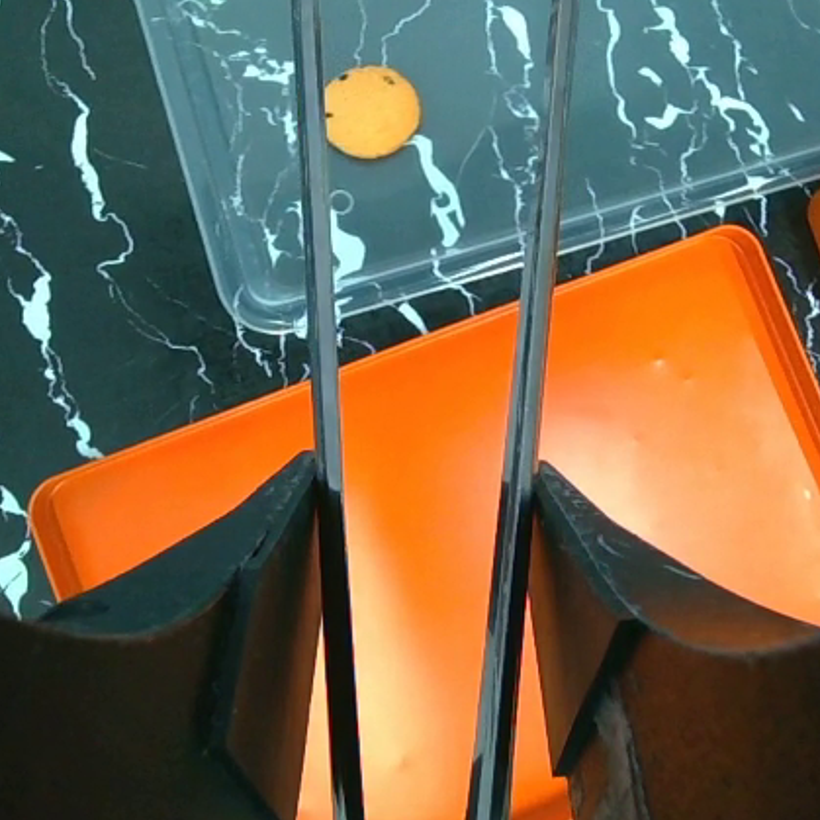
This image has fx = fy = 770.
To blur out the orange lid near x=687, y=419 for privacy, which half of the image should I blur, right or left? right
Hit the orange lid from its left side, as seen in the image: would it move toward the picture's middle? no
